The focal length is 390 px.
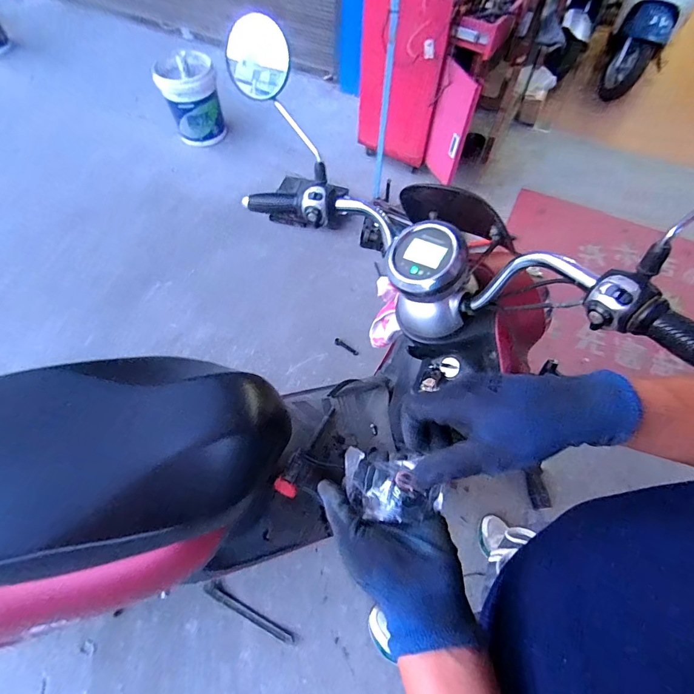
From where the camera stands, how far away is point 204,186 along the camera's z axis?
1.80m

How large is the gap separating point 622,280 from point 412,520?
12.57 inches

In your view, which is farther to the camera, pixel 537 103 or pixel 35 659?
pixel 537 103

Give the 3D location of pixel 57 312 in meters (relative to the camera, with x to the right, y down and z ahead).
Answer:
(-1.023, -0.121, 1.360)

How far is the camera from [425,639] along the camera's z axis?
10.26 inches

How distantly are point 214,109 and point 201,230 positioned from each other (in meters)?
0.56

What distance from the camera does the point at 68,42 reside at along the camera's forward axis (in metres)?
1.94

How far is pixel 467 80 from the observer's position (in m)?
1.45

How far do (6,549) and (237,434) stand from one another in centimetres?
31.0

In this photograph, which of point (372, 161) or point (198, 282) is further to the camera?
point (372, 161)

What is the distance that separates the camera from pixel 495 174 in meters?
1.99

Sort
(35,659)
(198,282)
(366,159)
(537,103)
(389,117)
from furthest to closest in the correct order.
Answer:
(537,103)
(366,159)
(389,117)
(198,282)
(35,659)

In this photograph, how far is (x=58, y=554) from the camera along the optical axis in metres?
0.49

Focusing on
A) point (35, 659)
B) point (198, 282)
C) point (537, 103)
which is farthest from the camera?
point (537, 103)

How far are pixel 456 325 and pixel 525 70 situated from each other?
235.1 cm

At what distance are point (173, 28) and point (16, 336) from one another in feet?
6.03

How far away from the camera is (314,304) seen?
5.253ft

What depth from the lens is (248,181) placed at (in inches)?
71.27

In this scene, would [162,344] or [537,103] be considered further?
[537,103]

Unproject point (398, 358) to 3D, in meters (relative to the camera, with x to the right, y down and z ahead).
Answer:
(0.156, 0.034, 1.155)

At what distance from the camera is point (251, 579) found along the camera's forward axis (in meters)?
1.06

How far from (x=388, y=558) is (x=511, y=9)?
1.88m

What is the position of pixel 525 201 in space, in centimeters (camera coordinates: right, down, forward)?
(88.6, -72.3, 191.0)
